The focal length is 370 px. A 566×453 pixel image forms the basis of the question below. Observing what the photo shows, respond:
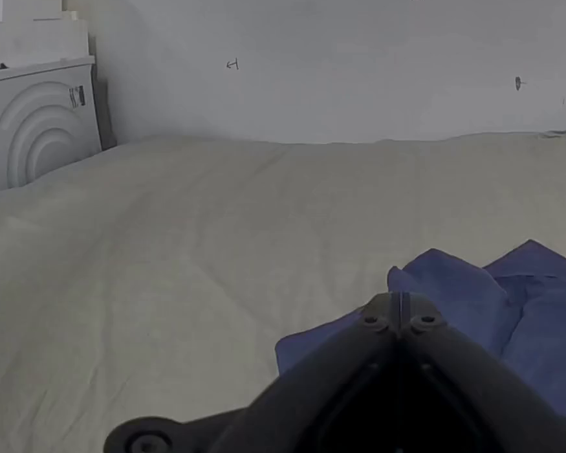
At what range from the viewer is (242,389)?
34.2 centimetres

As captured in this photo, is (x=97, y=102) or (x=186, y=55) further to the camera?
(x=97, y=102)

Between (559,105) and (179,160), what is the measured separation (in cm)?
122.9

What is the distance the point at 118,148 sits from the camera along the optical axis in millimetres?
1244

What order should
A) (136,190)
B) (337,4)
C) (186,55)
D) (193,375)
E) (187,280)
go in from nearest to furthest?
(193,375) → (187,280) → (136,190) → (337,4) → (186,55)

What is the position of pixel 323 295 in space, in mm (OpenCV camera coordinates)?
(47, 85, 451)

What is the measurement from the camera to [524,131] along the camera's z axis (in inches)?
39.09

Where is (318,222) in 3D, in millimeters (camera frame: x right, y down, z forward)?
(60, -7, 626)

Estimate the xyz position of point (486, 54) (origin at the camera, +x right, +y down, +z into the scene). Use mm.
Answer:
(621, -532, 926)

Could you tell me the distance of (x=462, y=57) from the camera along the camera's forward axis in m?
0.956

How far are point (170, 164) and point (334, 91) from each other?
1.868 feet

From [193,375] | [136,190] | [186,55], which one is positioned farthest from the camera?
[186,55]

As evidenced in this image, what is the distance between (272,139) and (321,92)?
0.246 meters

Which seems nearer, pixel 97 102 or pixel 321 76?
pixel 321 76

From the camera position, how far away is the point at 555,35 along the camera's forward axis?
0.815 meters

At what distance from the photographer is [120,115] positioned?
1.471 meters

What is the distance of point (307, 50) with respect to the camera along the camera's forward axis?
3.637ft

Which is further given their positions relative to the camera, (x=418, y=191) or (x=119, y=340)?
(x=418, y=191)

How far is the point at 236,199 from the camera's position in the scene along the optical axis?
29.63 inches

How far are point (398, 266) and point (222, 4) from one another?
1111 millimetres

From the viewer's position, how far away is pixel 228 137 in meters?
1.339

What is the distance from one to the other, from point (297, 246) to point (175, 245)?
202 millimetres

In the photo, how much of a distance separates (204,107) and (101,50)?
0.587 m
